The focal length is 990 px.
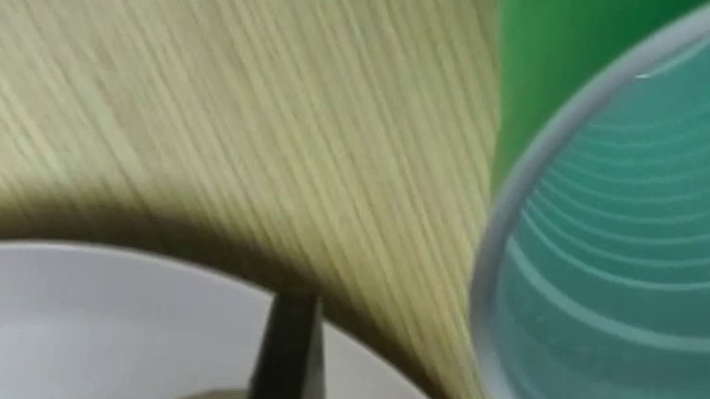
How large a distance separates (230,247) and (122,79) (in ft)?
0.178

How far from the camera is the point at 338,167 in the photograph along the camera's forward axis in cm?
26.3

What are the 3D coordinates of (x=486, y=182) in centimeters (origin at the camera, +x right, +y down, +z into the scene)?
(3.5, -0.4, 26.0)

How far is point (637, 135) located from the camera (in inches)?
8.68

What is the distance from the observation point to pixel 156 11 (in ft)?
0.820

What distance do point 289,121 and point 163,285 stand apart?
5.8cm

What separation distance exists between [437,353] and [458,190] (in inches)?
2.07

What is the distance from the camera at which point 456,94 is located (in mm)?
250

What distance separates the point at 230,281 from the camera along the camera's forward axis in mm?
265

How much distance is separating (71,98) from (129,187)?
0.093 ft

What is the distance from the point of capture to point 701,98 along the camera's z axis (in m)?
0.220

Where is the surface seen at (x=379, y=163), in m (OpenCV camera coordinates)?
(0.007, -0.009, 0.261)

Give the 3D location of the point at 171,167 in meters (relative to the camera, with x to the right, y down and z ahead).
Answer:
(-0.049, -0.009, 0.269)

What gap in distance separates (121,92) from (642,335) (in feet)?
0.503

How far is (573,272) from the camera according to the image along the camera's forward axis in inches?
6.78

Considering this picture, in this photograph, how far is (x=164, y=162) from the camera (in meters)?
0.268

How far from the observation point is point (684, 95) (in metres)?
0.224
